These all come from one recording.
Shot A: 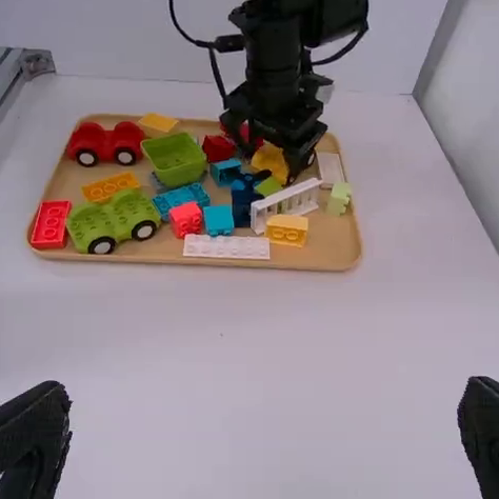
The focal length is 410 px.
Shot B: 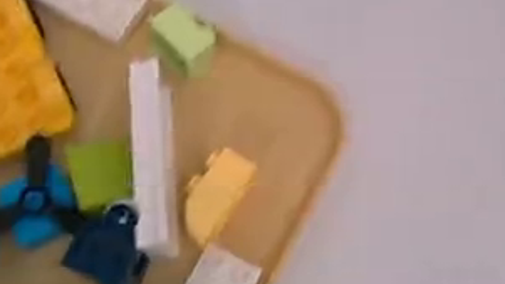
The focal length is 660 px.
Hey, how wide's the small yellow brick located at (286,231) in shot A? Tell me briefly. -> The width of the small yellow brick located at (286,231) in shot A is 48 millimetres.
